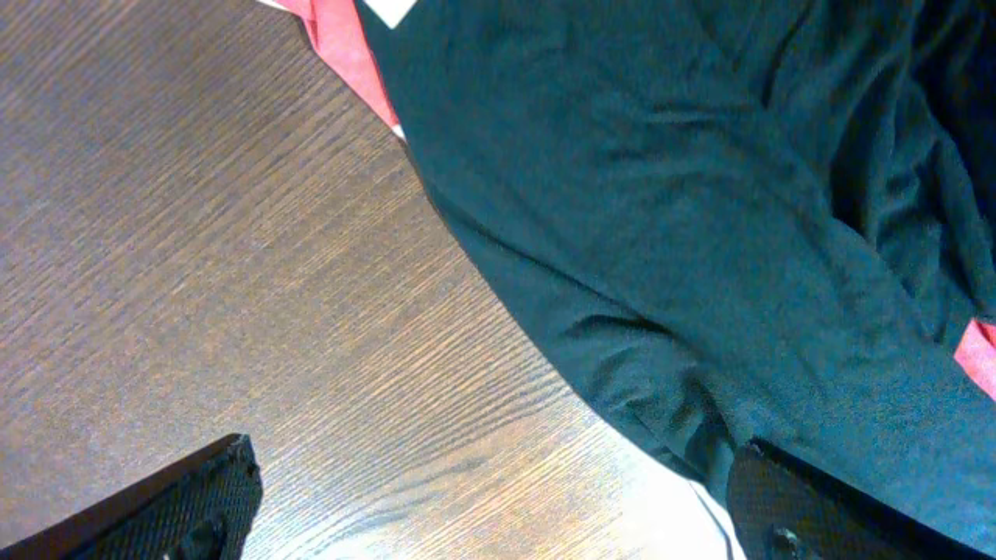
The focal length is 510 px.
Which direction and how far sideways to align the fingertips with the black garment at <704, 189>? Right: 10.2 centimetres.
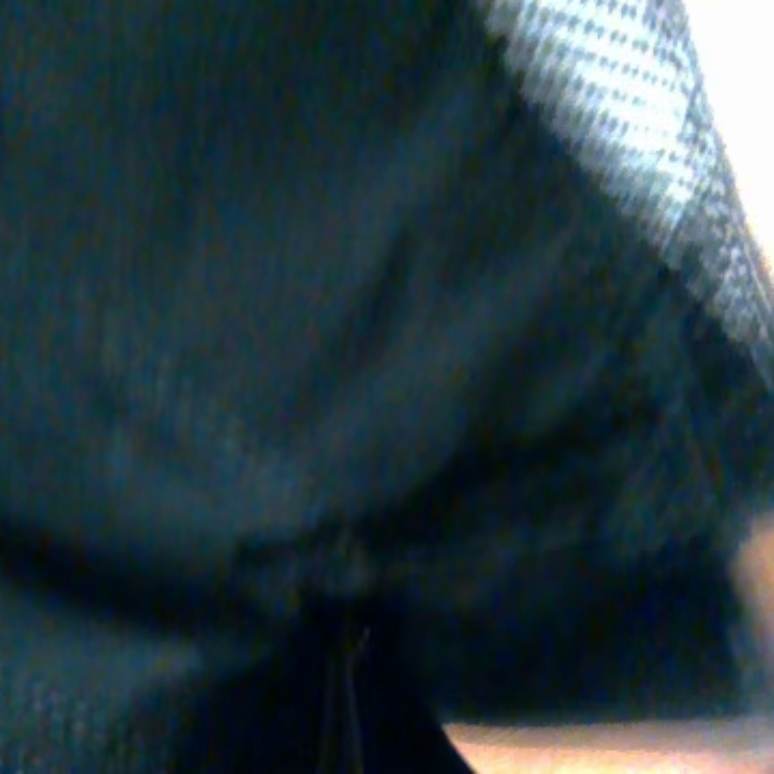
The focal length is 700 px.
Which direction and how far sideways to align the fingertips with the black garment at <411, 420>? Right: 1.2 centimetres.
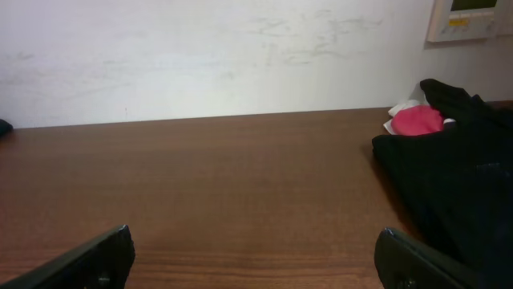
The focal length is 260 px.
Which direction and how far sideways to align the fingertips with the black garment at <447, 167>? Right: 27.5 centimetres.
